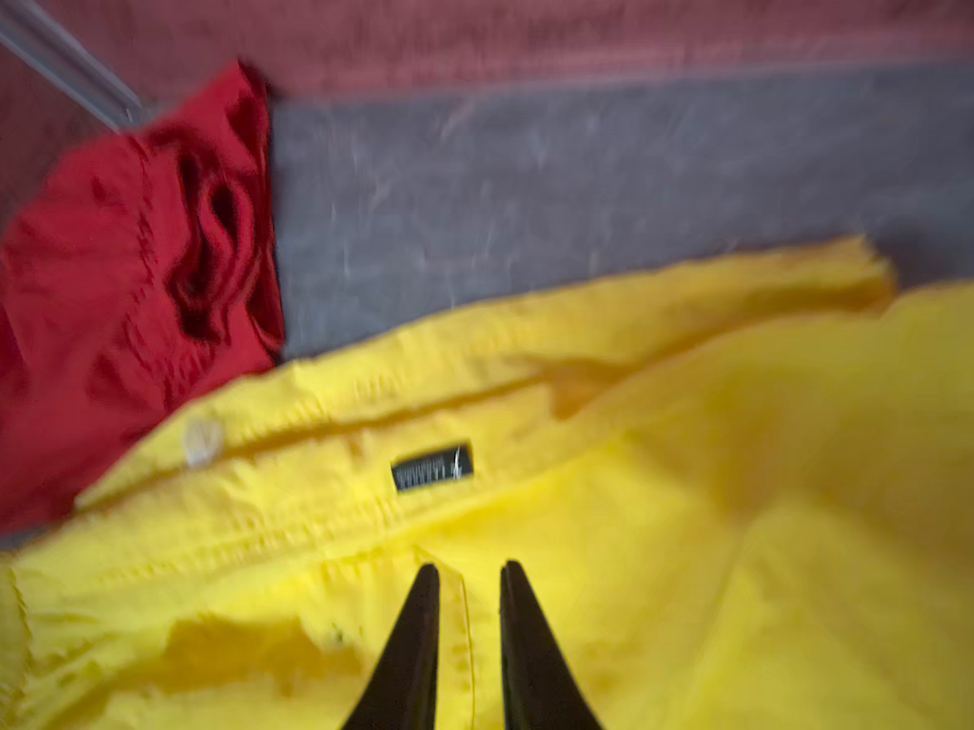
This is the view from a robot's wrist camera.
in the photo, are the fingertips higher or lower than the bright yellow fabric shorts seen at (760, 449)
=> lower
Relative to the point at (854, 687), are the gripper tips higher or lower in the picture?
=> higher
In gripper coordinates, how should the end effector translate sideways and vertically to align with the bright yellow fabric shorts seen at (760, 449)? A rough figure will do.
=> right by 13 cm, down by 3 cm
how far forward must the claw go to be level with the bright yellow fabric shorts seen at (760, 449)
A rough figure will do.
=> 8 cm
